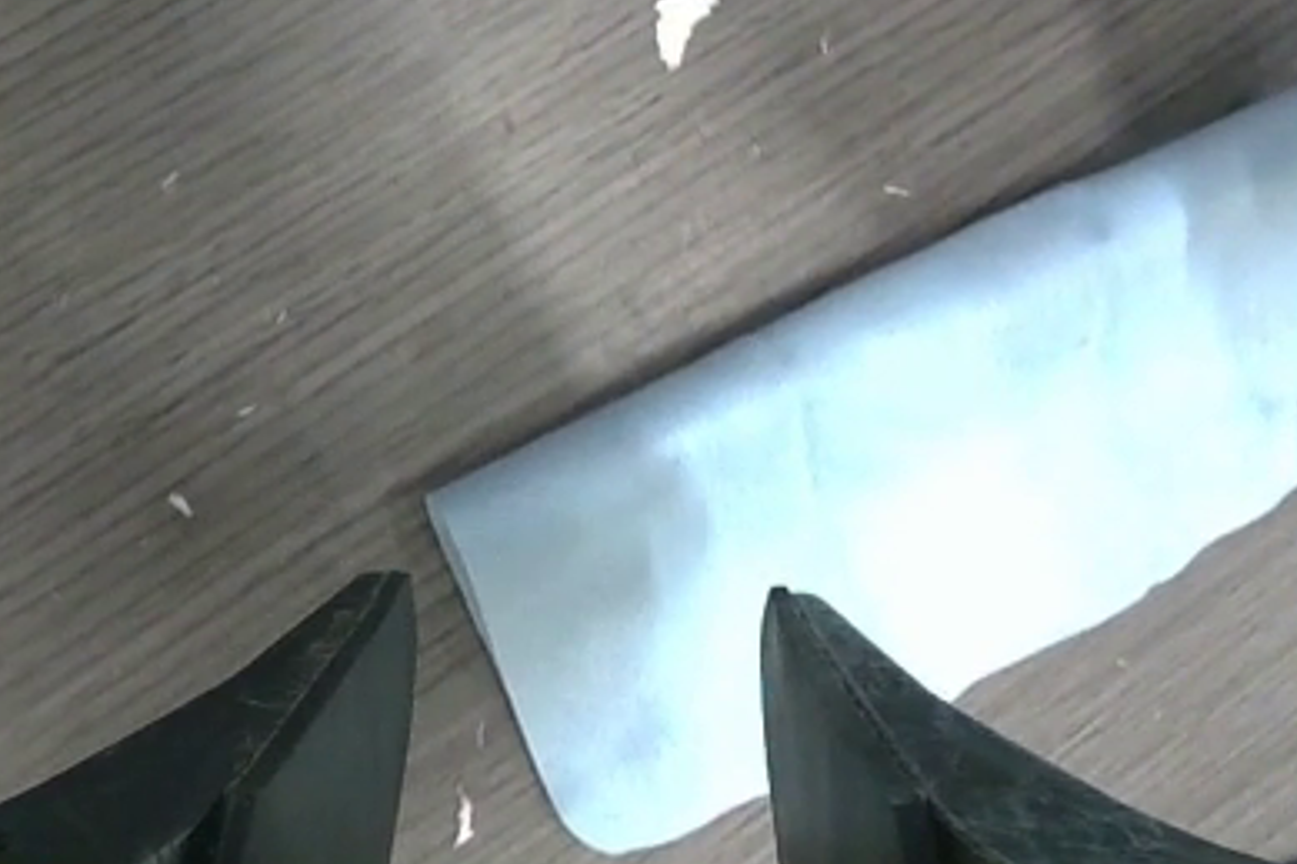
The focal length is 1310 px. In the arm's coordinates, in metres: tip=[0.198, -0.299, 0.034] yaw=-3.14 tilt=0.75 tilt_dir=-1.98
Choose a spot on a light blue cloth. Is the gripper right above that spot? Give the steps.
Light blue cloth: at (1005, 435)
Spot straight below the gripper: (537, 567)
Offset right in the picture ~ 0.068 m
Offset up in the picture ~ 0.013 m
Picture right, in the arm's axes = (cos(yaw), sin(yaw)) = (cos(-3.14), sin(-3.14)) = (-1.000, -0.002)
Picture up, in the arm's axes = (-sin(yaw), cos(yaw)) = (0.002, -1.000)
Move = offset right * picture right + offset up * picture up = 0.068 * (-1.000, -0.002) + 0.013 * (0.002, -1.000) = (-0.068, -0.013) m
Target = tip + move = (0.198, -0.299) + (-0.068, -0.013) = (0.130, -0.312) m
Distance to move = sqrt((-0.068)**2 + (-0.013)**2) = 0.069 m
Lined up (within 0.02 m)? 0.069 >= 0.02, so no
